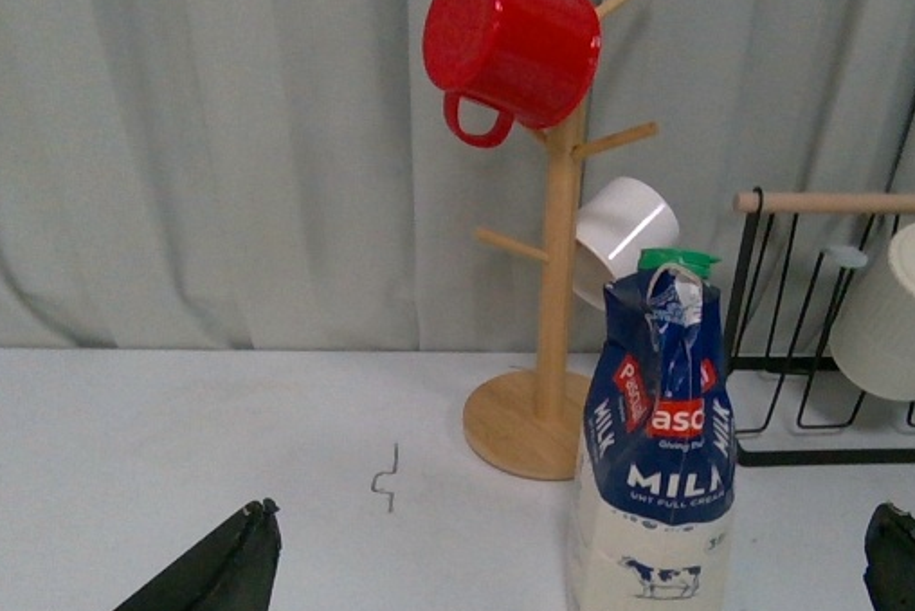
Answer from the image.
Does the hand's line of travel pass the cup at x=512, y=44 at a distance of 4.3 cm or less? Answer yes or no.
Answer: yes
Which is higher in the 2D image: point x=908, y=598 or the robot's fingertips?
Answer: the robot's fingertips
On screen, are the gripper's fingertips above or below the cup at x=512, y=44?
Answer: below
